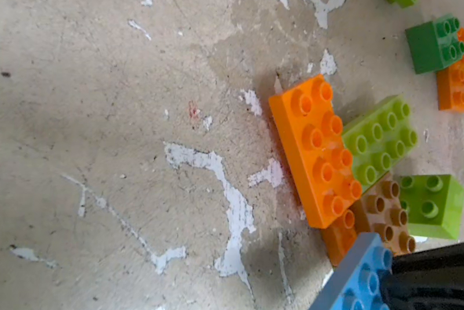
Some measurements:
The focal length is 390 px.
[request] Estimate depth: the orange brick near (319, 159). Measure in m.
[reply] 0.185
